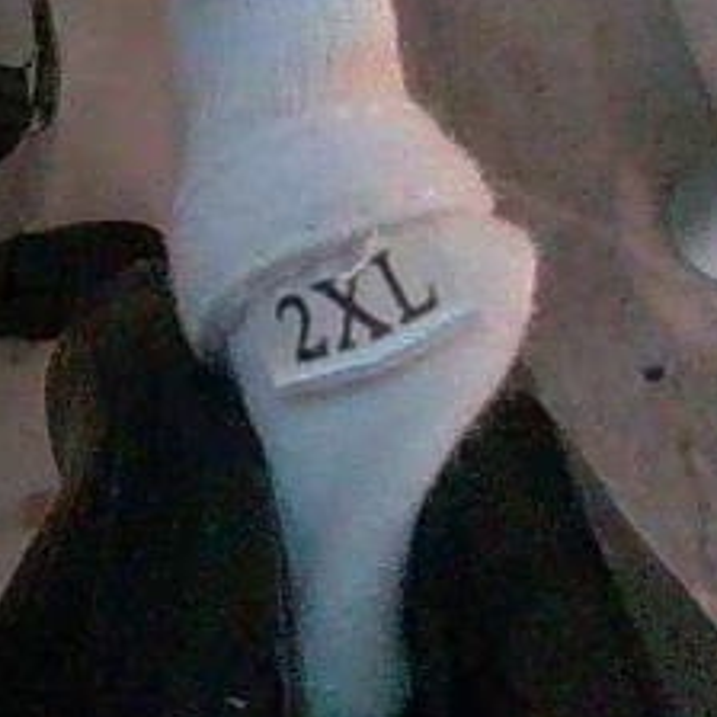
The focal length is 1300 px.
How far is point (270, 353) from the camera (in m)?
0.071
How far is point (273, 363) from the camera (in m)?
0.071
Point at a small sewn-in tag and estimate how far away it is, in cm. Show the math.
Pixel: (379, 305)
Edge pixels: (264, 360), (455, 268)
Apparent size = √((455 − 264)² + (360 − 268)²) = 212 px
Real size ≈ 1.2 cm
Depth = focal length × real size ÷ apparent size = 1300 × 1.2 ÷ 212 = 7.4 cm
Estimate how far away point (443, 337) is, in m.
0.070
